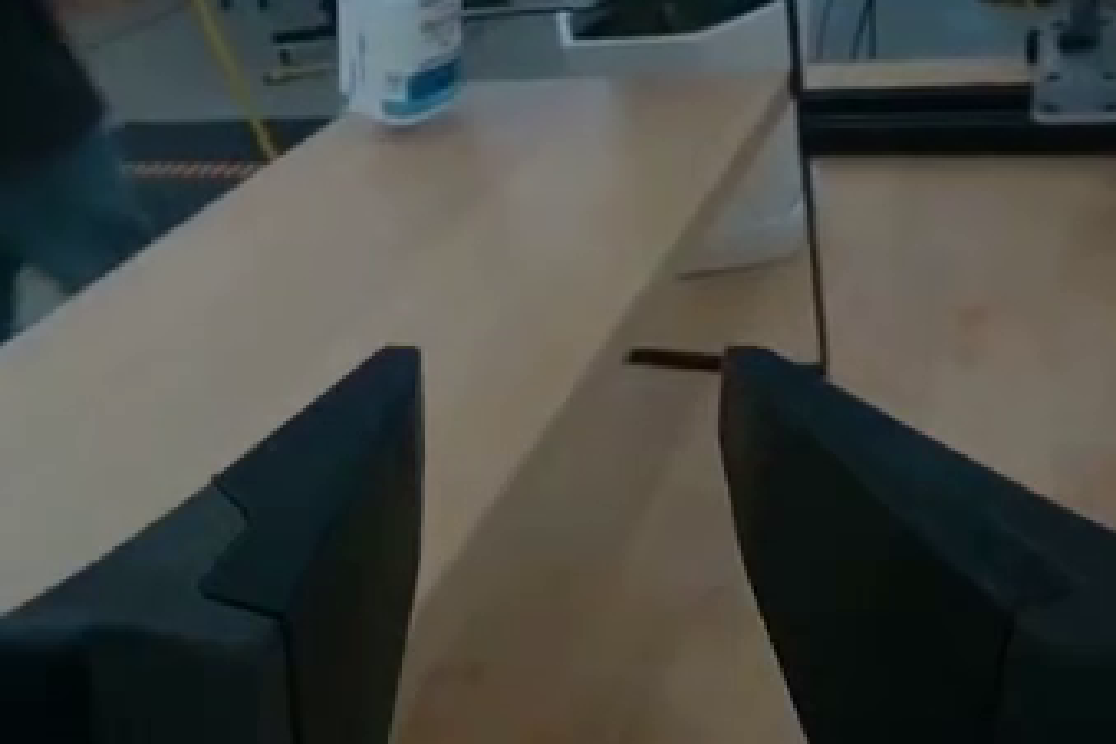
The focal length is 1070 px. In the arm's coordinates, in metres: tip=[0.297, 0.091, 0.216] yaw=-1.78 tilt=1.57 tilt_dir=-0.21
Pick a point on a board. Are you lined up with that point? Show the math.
Board: pixel (406, 274)
Spot straight below the gripper: below the image
Gap right in the image ~ -0.048 m
Gap up in the image ~ 0.210 m
Image right, in the arm's axes = (cos(yaw), sin(yaw)) = (cos(-1.78), sin(-1.78)) = (-0.208, -0.978)
Image up, in the arm's axes = (-sin(yaw), cos(yaw)) = (0.978, -0.208)
Move = gap right * image right + gap up * image up = -0.048 * (-0.208, -0.978) + 0.210 * (0.978, -0.208) = (0.215, 0.003) m
Target = tip + move = (0.297, 0.091) + (0.215, 0.003) = (0.512, 0.094) m
Length of the move = sqrt(0.215**2 + 0.003**2) = 0.215 m
Lined up (within 0.02 m)? 0.215 >= 0.02, so no
